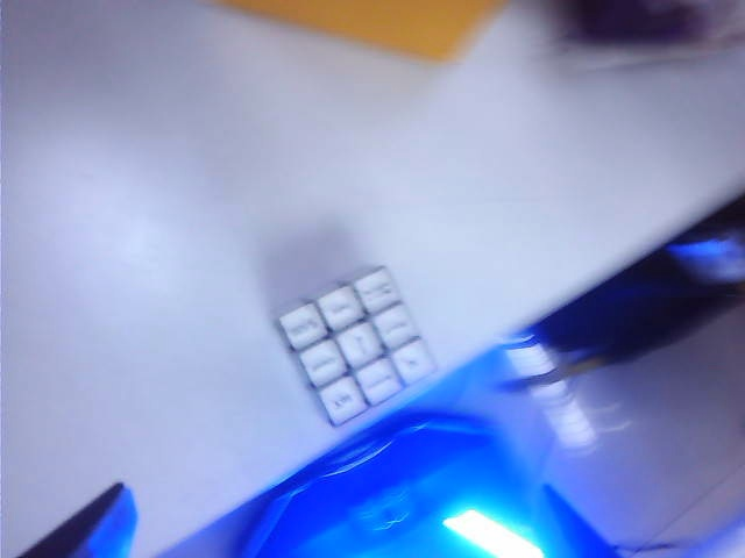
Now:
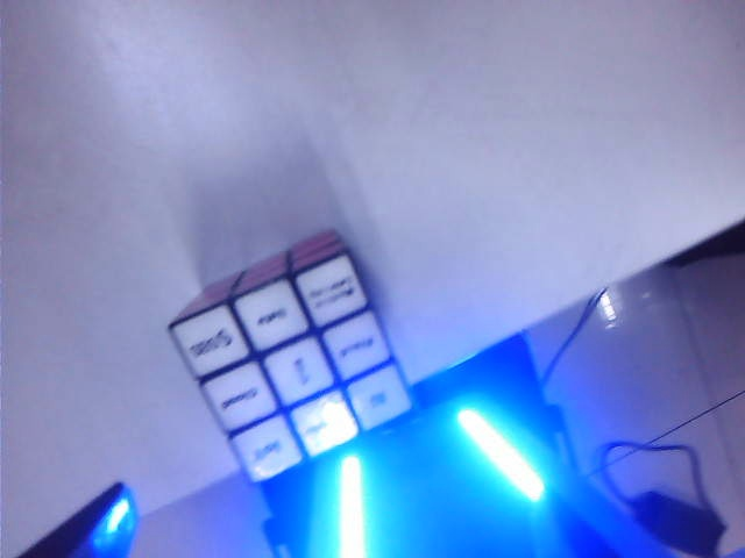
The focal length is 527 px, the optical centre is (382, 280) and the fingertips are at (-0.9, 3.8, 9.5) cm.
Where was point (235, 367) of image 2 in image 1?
[319, 343]
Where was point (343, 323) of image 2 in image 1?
[386, 311]
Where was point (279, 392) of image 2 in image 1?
[348, 359]
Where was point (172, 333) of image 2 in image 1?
[279, 322]
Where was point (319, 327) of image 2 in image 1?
[371, 314]
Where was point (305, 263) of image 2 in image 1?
[357, 276]
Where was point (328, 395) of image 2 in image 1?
[380, 361]
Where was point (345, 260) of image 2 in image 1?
[383, 272]
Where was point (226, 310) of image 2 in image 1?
[313, 306]
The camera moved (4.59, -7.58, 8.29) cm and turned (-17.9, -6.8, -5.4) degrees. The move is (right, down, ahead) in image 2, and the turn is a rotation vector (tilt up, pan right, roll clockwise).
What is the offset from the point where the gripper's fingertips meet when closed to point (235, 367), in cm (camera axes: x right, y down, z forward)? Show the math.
Match in image 1: (319, 343)
Lens distortion: small
With the camera's turn undone = (319, 343) rotated by (17.9, 6.8, 5.4) degrees = (384, 174)
Shift in y = 174 - 367 = -193 px
Pixels from centre = 174 - 280 = -106 px
Depth = (focal length · move down - pixels from centre · move ahead) / shift = (527 · (-7.58) - (-106) · 8.29) / (-193) = (-3994.66 - (-878.74)) / (-193) = -3115.92 / (-193) = 16.1 cm
Right of the camera = (x - centre x) · depth / focal length = (235 - 382) · 16.1 / 527 = -4.5 cm
Down from the camera = (y - centre y) · depth / focal length = (367 - 280) · 16.1 / 527 = 2.7 cm
From the fingertips = (right, down, depth) - fingertips = (-4.5, 2.7, 16.1) - (-0.9, 3.8, 9.5) = (-3.6, -1.1, 6.6) cm
Is that point where the fingertips would close? no
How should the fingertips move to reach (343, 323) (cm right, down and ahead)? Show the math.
Match in image 1: (386, 311)
Lens distortion: small
With the camera's turn undone = (386, 311) rotated by (17.9, 6.8, 5.4) degrees = (455, 146)
Shift in y = 146 - 323 = -177 px
Pixels from centre = 146 - 280 = -134 px
Depth = (focal length · move down - pixels from centre · move ahead) / shift = (527 · (-7.58) - (-134) · 8.29) / (-177) = (-3994.66 - (-1110.86)) / (-177) = -2883.8 / (-177) = 16.3 cm
Right of the camera = (x - centre x) · depth / focal length = (343 - 382) · 16.3 / 527 = -1.2 cm
Down from the camera = (y - centre y) · depth / focal length = (323 - 280) · 16.3 / 527 = 1.3 cm
From the fingertips = (right, down, depth) - fingertips = (-1.2, 1.3, 16.3) - (-0.9, 3.8, 9.5) = (-0.3, -2.5, 6.8) cm
Is that point where the fingertips would close? no
